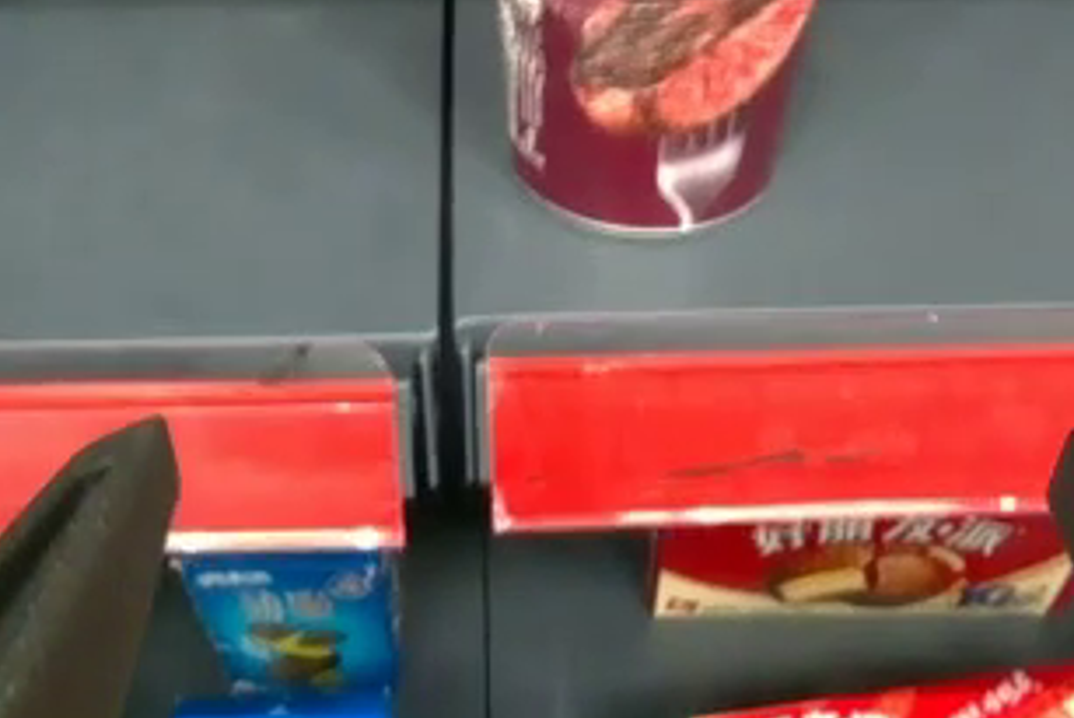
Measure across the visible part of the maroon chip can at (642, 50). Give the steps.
Physical size ≈ 6.4 cm
Endpoints: (505, 50), (795, 50)
Size in pixels = 795 - 505 = 290 px
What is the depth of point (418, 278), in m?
0.266
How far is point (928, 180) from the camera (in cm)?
28.7
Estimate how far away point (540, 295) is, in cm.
26.2
